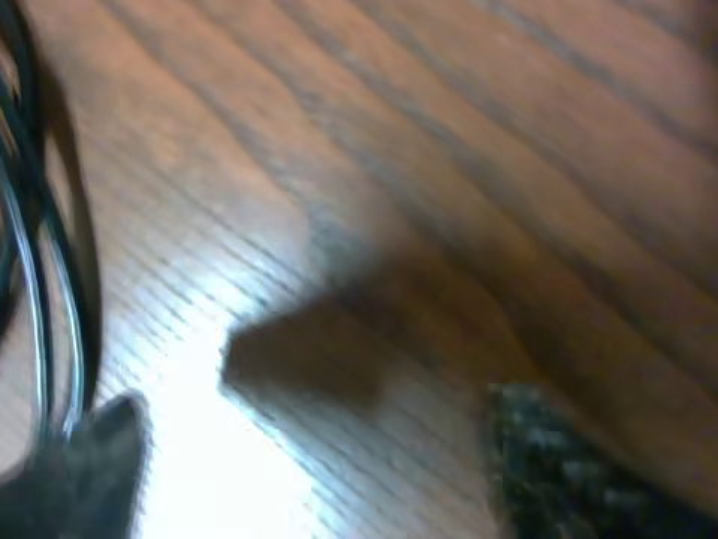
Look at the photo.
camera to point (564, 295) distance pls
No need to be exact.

0.10 meters.

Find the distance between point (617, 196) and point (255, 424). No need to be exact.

0.09 meters.

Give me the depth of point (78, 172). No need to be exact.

0.11 meters.

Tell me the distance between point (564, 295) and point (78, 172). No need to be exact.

0.11 meters.

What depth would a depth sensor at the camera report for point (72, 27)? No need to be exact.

0.11 meters.

